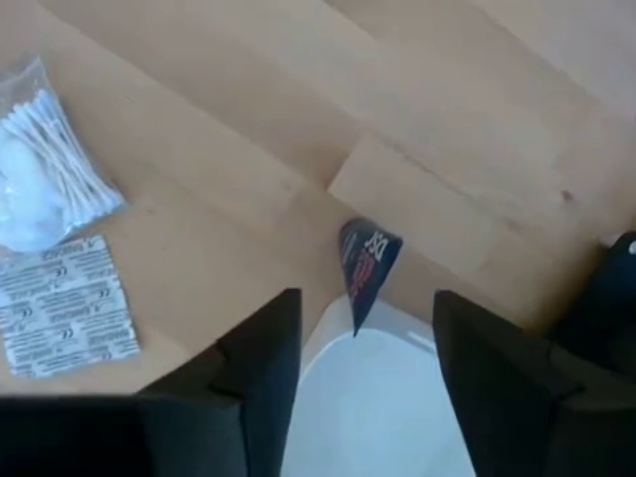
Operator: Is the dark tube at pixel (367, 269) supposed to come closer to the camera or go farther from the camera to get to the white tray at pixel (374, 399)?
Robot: farther
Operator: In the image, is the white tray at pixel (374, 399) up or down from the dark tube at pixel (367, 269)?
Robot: down
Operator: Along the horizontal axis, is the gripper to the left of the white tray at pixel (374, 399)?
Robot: Yes
